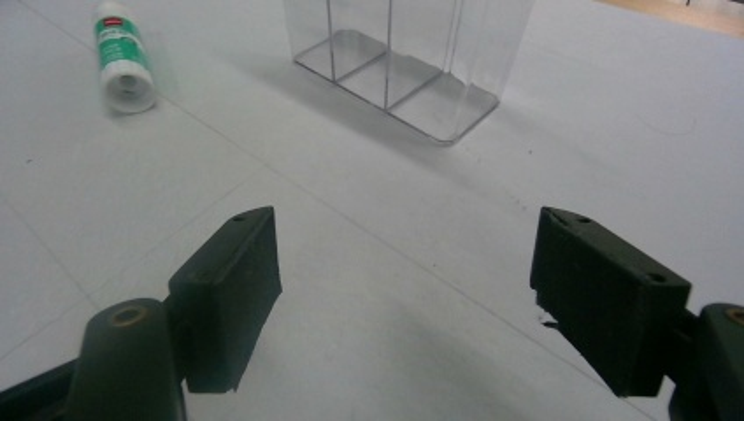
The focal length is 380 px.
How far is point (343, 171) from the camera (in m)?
0.190
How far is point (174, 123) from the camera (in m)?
0.211
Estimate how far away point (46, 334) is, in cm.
13.7
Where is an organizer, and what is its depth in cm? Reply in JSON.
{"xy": [420, 55], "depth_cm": 17.5}
